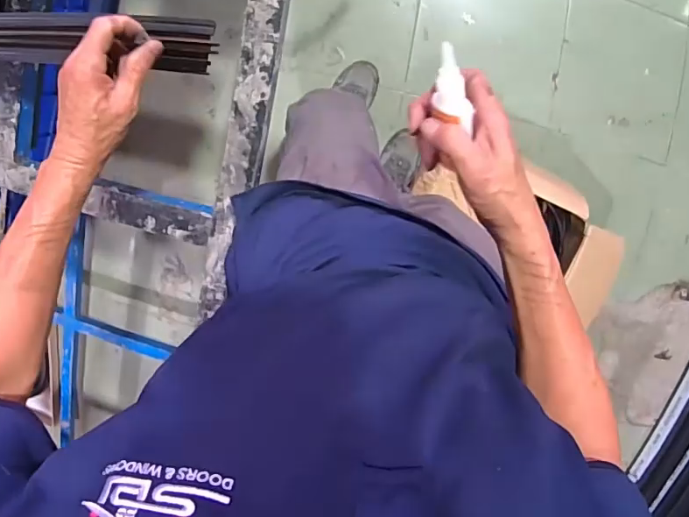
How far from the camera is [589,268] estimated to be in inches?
48.52

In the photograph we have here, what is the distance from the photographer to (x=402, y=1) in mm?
1254

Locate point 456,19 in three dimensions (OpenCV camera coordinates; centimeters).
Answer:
(31.0, -58.6, 126.2)

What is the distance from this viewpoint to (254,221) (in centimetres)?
55.5

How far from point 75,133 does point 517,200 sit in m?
0.36

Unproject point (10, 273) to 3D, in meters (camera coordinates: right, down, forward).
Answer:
(-0.260, 0.018, 0.367)

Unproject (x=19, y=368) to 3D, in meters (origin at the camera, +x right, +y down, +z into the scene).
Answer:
(-0.248, 0.094, 0.362)

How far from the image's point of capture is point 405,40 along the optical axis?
50.88 inches

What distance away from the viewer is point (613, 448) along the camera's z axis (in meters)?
0.40

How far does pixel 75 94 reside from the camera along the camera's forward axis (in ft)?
1.25

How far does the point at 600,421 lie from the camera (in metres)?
0.40

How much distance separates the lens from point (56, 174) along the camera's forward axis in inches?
15.69

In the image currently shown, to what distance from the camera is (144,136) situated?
4.707 ft
